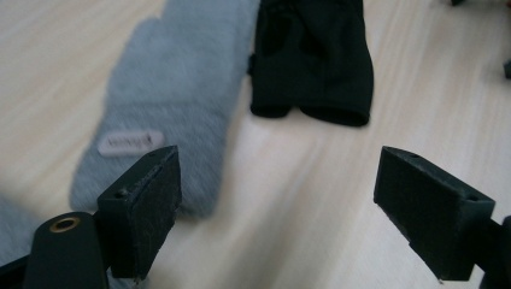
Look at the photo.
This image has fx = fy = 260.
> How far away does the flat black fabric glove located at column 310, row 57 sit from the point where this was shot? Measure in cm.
19.8
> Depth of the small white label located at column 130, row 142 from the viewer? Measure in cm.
17.9
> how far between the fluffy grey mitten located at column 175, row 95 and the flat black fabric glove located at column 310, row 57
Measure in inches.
4.2
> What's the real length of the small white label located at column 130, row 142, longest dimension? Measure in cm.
4.6
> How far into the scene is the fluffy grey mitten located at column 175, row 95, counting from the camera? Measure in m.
0.197
